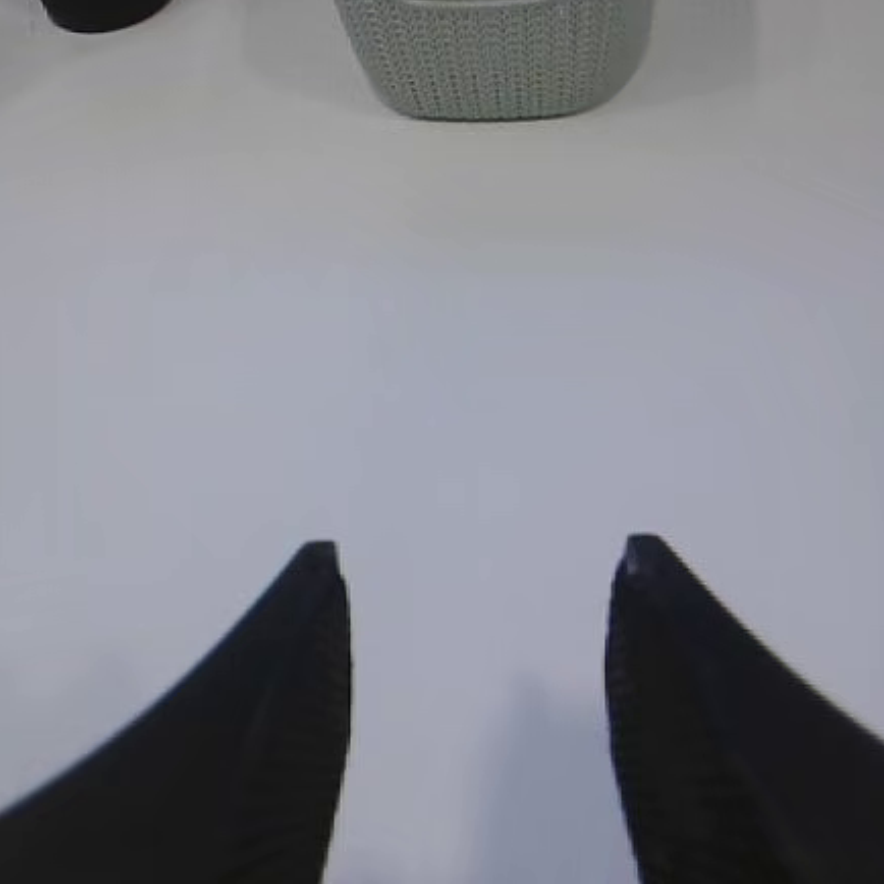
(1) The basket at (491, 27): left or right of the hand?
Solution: Right.
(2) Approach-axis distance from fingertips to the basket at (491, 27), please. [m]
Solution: About 0.372 meters.
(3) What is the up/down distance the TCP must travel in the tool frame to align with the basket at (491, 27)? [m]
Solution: Up: 0.022 meters.
